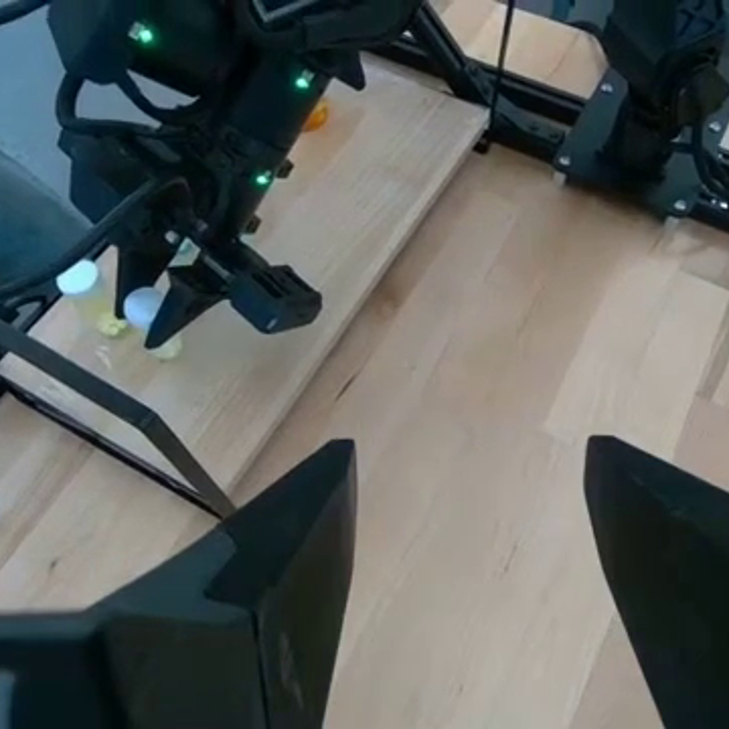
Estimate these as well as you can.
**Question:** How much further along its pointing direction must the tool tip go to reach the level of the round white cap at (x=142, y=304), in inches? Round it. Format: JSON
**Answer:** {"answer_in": 12}

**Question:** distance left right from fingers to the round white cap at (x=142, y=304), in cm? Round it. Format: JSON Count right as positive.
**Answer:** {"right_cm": -18}

